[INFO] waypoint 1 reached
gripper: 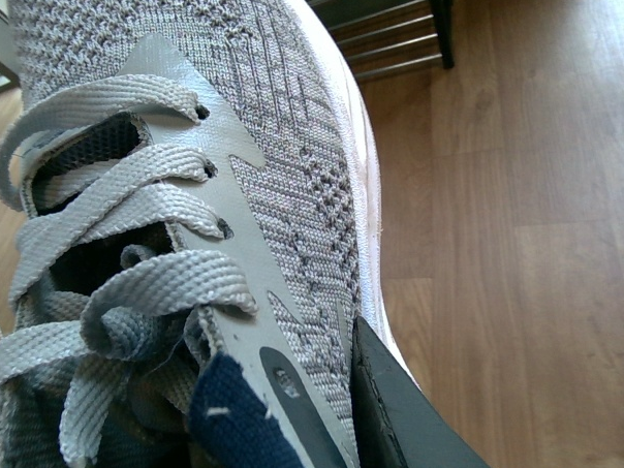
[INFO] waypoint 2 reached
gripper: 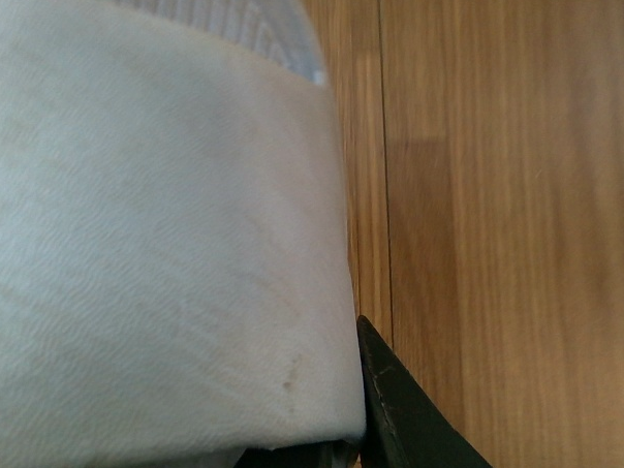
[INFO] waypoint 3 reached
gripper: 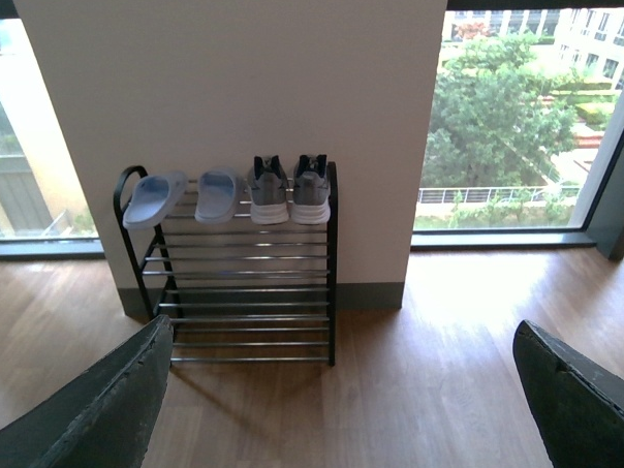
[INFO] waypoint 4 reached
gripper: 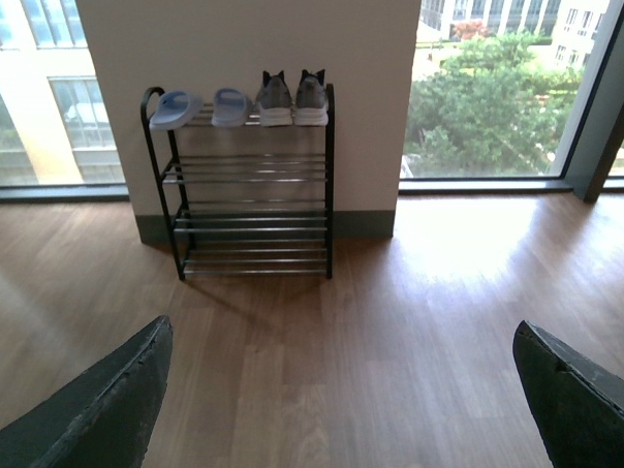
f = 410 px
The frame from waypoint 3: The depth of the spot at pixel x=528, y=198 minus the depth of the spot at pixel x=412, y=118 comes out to fifty-seven centimetres.
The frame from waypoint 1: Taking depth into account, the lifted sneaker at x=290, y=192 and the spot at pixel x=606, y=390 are fifty centimetres apart.
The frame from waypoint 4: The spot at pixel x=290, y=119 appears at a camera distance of one hundred twelve centimetres.
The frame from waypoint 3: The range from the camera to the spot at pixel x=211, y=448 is eighty-four centimetres.
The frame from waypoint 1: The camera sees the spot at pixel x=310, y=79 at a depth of eleven centimetres.
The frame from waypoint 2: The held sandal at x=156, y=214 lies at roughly six centimetres from the camera.
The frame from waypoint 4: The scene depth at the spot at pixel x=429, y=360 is one hundred one centimetres.
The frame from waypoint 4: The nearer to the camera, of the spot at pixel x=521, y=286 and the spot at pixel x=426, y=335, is the spot at pixel x=426, y=335.
